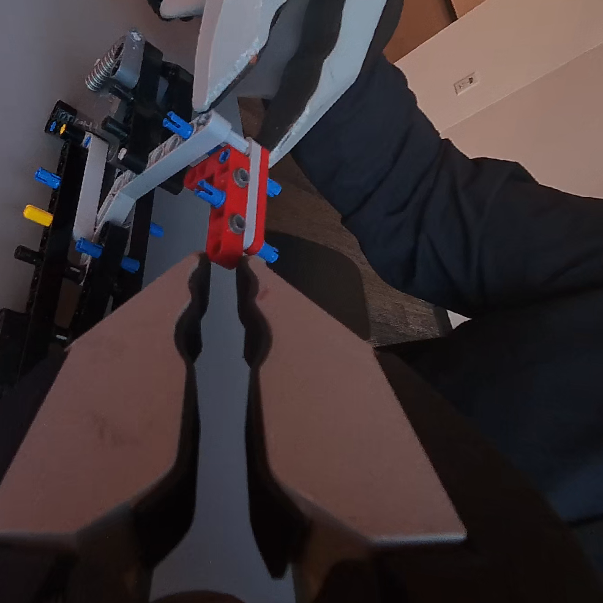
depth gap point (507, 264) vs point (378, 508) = 15 in.
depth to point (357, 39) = 8 in.
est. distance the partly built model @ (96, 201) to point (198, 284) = 3 in.
